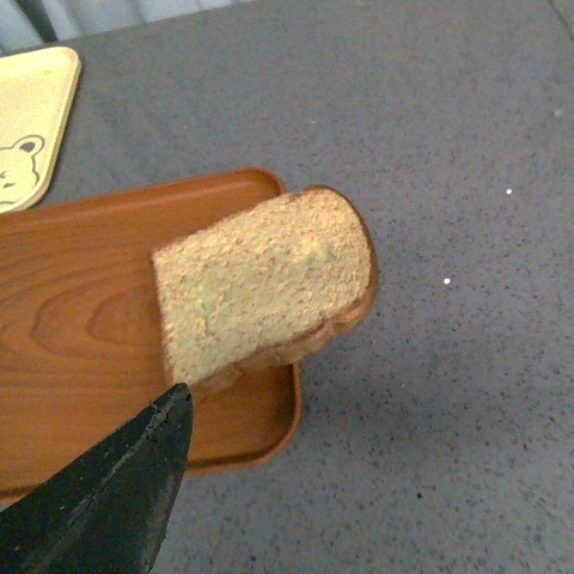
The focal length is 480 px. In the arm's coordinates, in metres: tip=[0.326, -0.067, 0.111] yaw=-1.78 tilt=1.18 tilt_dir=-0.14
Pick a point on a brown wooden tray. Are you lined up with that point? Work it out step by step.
Brown wooden tray: at (65, 334)
Spot straight below the gripper: (415, 545)
Gap right in the image ≈ -0.232 m
Gap up in the image ≈ 0.130 m
Image right, in the arm's axes = (cos(yaw), sin(yaw)) = (cos(-1.78), sin(-1.78)) = (-0.208, -0.978)
Image up, in the arm's axes = (-sin(yaw), cos(yaw)) = (0.978, -0.208)
Move = gap right · image right + gap up · image up = -0.232 · (-0.208, -0.978) + 0.130 · (0.978, -0.208) = (0.175, 0.200) m
Target = tip + move = (0.326, -0.067) + (0.175, 0.200) = (0.501, 0.133) m
Distance to move = √(0.175² + 0.200²) = 0.266 m
Lined up (within 0.02 m)? 0.266 ≥ 0.02, so no
